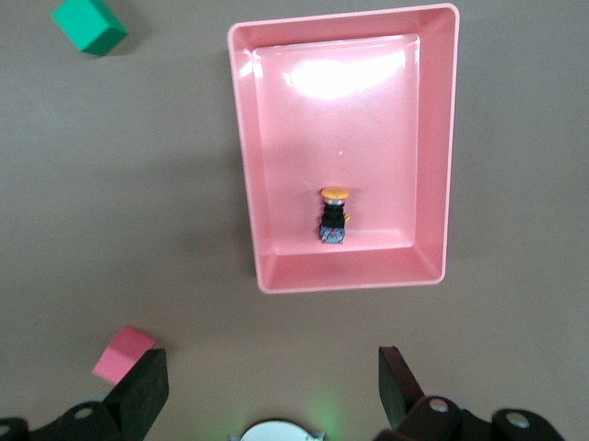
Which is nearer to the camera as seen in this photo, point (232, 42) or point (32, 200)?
point (232, 42)

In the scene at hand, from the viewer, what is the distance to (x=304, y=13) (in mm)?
458

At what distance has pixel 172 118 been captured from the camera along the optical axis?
0.506 m

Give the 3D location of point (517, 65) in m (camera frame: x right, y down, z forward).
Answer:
(0.293, -0.205, 0.467)

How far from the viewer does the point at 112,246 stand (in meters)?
0.573

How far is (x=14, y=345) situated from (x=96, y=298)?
195 millimetres

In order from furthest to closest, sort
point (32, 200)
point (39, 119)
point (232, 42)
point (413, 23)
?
point (32, 200), point (39, 119), point (413, 23), point (232, 42)

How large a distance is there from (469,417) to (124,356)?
58.9 cm

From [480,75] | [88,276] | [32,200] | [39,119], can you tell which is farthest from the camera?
[88,276]

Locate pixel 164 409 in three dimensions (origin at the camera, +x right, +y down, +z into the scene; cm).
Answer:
(-24.8, 36.1, 67.9)

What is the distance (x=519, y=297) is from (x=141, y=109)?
0.653 m

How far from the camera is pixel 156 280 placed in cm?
59.0

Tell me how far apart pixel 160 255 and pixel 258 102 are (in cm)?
28.6

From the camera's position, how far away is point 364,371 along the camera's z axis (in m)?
0.636

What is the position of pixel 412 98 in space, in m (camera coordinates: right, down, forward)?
(0.159, -0.165, 0.484)

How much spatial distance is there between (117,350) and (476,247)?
0.591 meters

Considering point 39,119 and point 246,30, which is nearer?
point 246,30

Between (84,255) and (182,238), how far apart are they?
0.166 meters

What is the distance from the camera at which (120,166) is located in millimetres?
530

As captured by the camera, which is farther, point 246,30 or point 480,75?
point 480,75

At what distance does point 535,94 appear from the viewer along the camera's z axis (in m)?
0.478

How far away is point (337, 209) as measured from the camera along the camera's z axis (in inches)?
20.14

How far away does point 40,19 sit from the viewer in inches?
18.48
